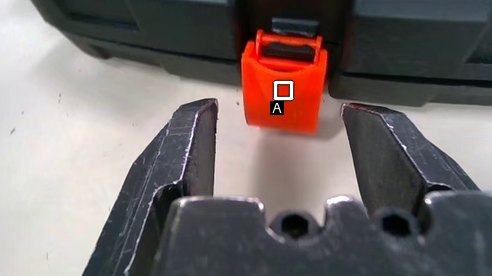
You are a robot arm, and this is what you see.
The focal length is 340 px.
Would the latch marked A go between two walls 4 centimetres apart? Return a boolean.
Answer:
True
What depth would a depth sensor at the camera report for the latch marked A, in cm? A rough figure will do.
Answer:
11 centimetres
